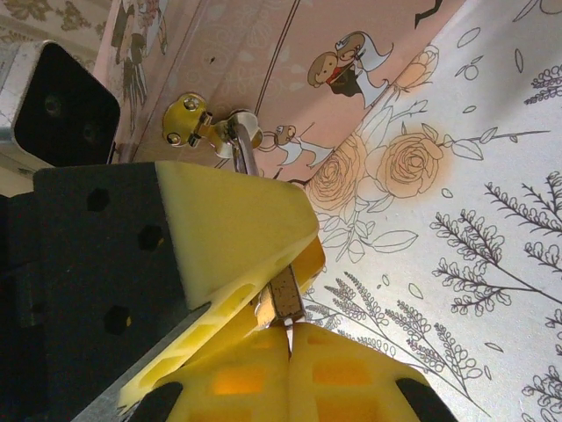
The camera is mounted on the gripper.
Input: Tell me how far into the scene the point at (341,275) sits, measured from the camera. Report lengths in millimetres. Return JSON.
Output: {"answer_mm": 152}
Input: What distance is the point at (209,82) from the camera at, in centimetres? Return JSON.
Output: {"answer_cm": 10.5}
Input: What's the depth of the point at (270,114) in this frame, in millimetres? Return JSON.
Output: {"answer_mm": 127}
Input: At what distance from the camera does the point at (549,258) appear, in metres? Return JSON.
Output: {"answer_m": 0.094}
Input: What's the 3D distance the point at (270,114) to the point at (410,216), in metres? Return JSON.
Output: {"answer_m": 0.065}
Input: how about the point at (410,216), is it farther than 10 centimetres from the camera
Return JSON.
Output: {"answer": true}
